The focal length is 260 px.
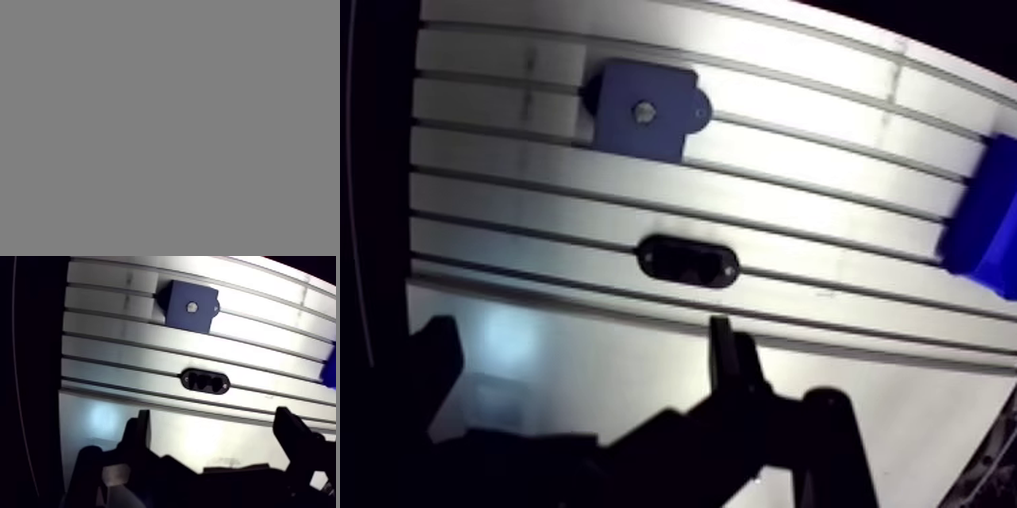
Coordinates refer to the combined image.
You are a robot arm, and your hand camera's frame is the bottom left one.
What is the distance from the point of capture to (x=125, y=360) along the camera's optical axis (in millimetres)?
512

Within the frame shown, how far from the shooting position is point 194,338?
0.494 metres

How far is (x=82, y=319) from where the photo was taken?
1.558 ft

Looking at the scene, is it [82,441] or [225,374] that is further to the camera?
[82,441]

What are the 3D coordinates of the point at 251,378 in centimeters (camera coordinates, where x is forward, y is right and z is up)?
(53.0, 17.7, 0.7)

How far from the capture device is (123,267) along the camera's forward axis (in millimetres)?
435

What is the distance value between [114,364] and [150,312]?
130mm

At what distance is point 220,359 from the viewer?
51.6cm

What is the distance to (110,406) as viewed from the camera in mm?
541

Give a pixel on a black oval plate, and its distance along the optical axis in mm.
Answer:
(205, 381), 515 mm

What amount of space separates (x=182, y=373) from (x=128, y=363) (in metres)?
0.110

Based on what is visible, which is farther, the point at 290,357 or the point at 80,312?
the point at 290,357

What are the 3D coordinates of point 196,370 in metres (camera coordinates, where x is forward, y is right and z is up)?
(0.517, 0.058, 0.024)

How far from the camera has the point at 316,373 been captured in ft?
1.721

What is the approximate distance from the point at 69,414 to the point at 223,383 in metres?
0.344

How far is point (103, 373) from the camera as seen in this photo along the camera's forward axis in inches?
20.58

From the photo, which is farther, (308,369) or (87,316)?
(308,369)

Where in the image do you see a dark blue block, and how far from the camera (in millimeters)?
[189,306], 398 millimeters

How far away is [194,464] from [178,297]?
0.410m
